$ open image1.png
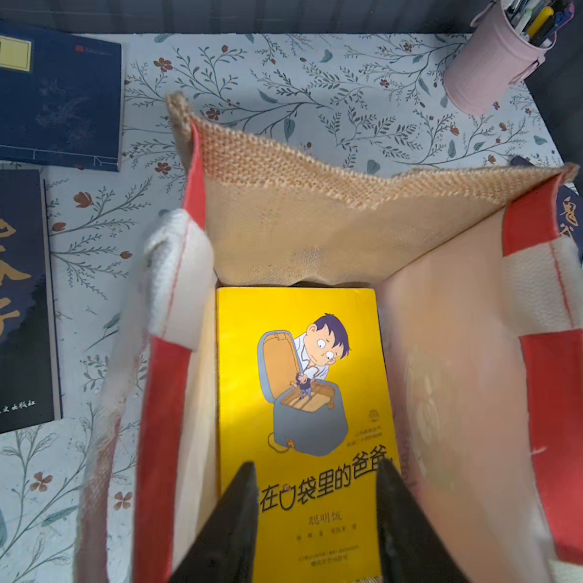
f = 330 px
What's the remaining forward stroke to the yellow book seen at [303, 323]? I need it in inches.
6.0

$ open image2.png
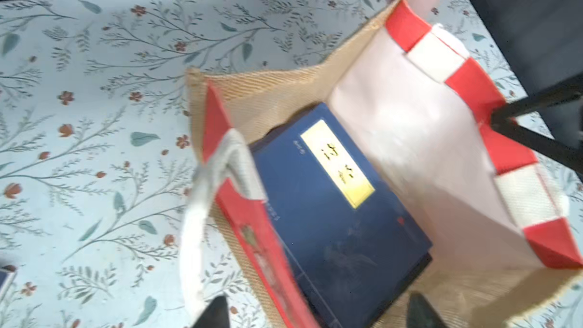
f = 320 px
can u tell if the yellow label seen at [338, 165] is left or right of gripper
right

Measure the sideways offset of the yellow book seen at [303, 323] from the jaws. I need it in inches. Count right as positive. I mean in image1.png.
-0.3

